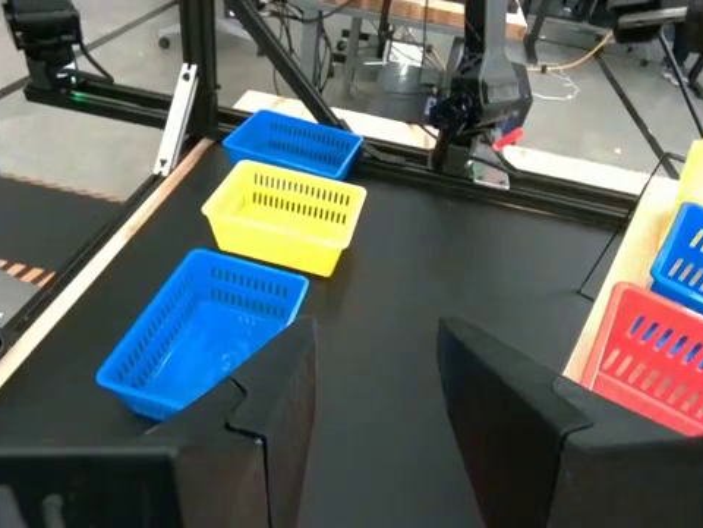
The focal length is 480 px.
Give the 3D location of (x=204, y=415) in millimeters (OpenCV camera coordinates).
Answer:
(-19, 20, 63)

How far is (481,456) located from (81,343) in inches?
16.82

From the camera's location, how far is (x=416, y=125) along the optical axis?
819mm

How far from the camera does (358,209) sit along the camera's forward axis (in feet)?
1.73

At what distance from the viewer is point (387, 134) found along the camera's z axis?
0.77m

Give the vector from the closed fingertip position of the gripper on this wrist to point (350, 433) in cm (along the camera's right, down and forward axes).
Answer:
(-0.9, 12.0, 28.1)

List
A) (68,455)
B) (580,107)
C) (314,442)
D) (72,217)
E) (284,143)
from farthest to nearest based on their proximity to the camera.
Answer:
1. (580,107)
2. (72,217)
3. (284,143)
4. (314,442)
5. (68,455)

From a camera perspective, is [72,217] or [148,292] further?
[72,217]

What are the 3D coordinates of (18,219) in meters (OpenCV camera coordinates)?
(-1.248, -0.167, 1.749)

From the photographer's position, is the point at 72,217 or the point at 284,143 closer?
the point at 284,143

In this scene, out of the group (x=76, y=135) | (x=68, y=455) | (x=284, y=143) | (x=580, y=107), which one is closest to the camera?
(x=68, y=455)

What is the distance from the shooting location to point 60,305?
0.45 m

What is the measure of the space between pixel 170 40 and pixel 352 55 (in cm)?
139.9

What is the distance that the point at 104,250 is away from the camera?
50.5 cm

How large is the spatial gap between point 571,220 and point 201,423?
2.276 ft

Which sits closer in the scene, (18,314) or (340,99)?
(18,314)

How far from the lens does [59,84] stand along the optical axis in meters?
0.77

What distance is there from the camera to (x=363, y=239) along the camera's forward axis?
0.58 meters

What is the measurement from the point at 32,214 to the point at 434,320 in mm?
1834

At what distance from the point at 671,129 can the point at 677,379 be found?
3447 mm

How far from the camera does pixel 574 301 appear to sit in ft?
1.79

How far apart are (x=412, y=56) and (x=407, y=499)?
2.91m

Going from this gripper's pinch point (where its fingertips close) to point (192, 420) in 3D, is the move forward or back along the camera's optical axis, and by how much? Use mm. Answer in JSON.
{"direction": "back", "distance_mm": 48}

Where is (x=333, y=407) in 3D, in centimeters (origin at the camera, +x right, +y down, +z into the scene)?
(-1.6, 12.2, 40.7)

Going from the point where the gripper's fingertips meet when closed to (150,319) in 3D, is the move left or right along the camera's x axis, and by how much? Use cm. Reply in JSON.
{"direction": "left", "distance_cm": 17.2}

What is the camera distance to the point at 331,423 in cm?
39.6

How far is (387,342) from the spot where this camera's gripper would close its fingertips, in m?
0.36
